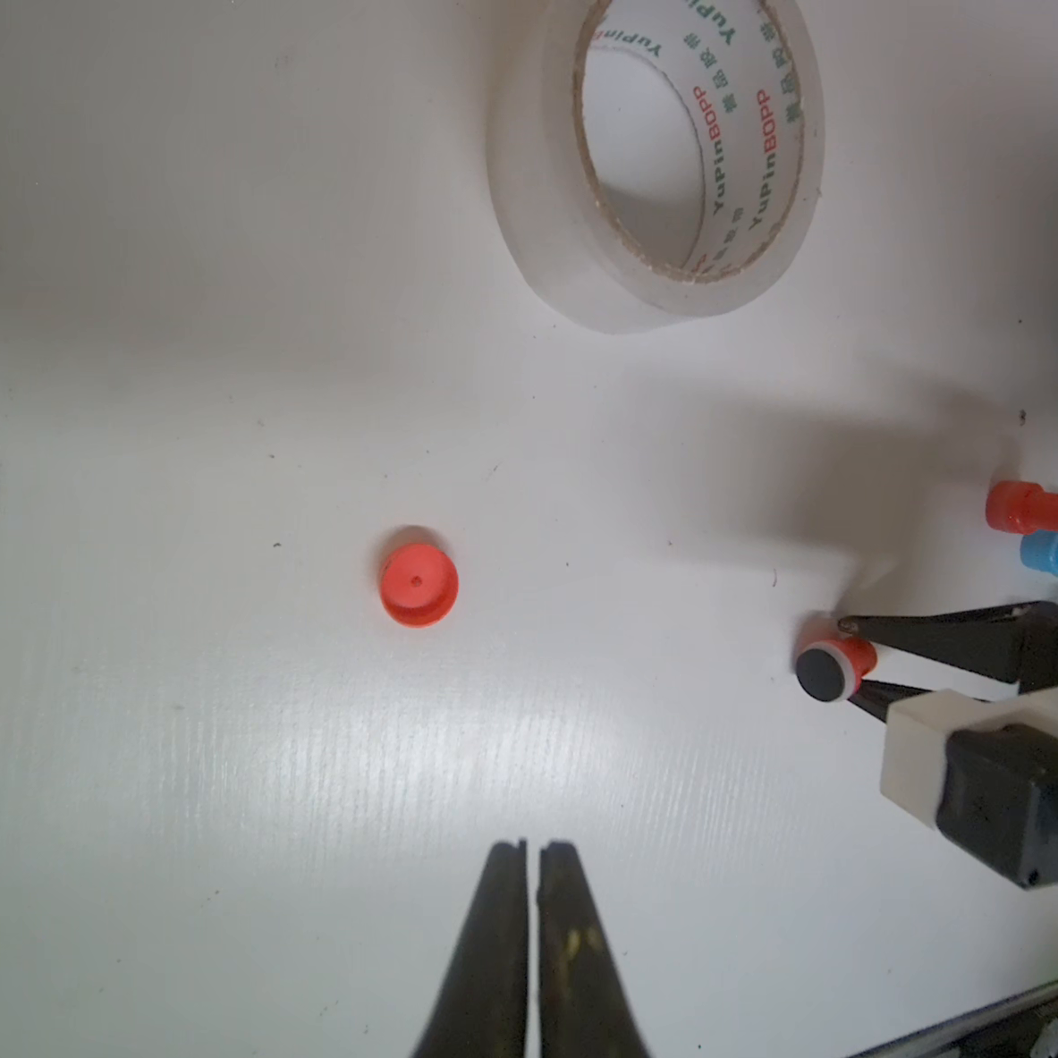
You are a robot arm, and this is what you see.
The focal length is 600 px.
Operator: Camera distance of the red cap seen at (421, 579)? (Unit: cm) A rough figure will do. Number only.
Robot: 20
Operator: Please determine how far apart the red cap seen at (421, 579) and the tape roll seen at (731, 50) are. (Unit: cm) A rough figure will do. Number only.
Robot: 19
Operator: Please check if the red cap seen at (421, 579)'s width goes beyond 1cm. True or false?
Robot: true
